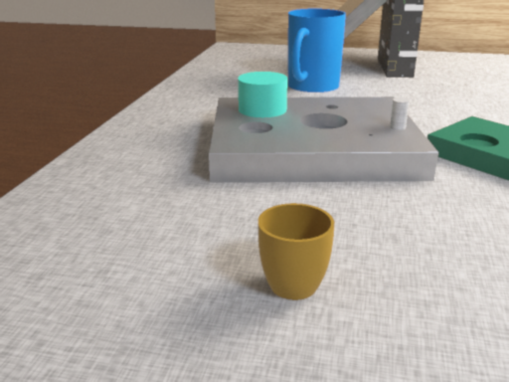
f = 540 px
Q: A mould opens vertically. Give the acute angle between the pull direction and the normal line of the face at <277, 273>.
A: 81°.
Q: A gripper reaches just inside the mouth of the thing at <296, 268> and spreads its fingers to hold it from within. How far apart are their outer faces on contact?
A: 4 centimetres.
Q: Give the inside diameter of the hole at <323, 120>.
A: 5 centimetres.
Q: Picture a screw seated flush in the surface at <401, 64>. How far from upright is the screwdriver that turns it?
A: 90°.
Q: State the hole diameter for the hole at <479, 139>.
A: 4 centimetres.
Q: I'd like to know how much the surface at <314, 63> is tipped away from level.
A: 89°.
